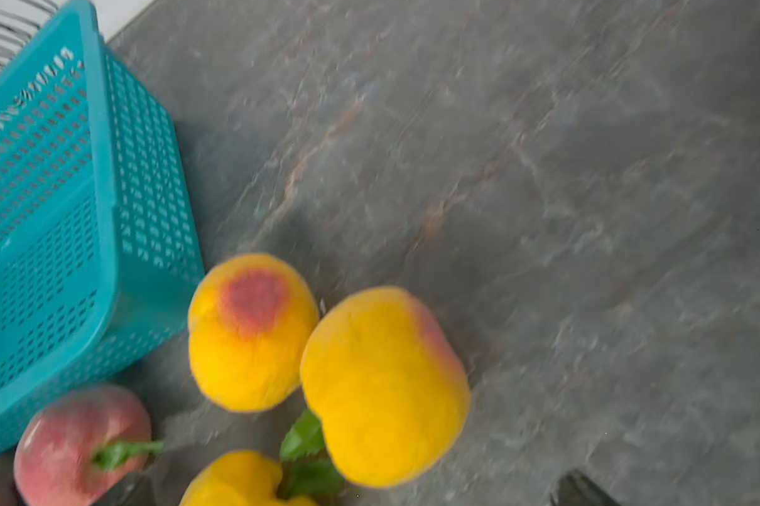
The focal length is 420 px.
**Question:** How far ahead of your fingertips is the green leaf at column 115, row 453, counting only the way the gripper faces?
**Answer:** 108 millimetres.

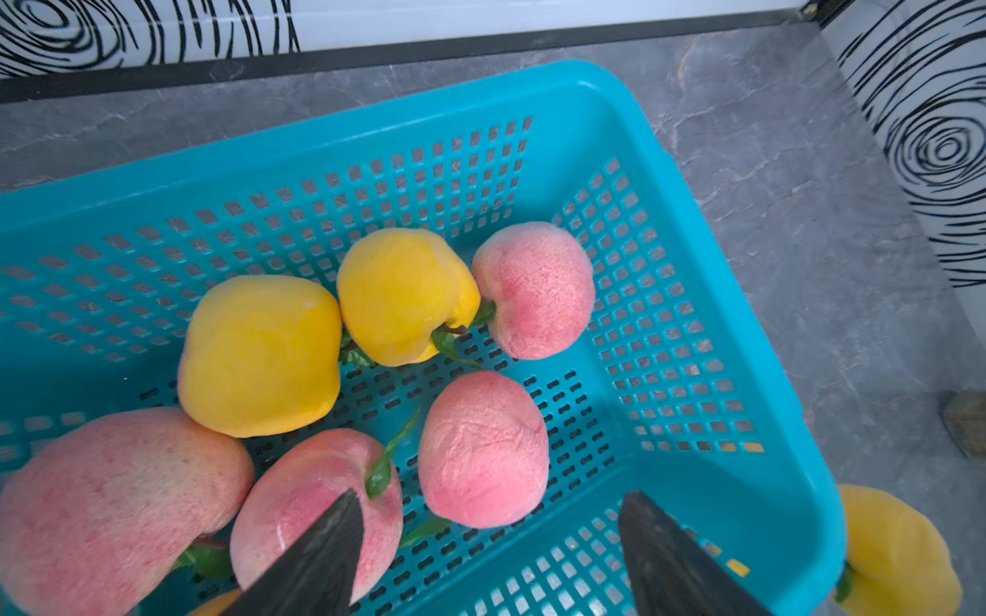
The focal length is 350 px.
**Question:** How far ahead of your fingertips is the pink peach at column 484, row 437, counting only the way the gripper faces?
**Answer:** 62 millimetres.

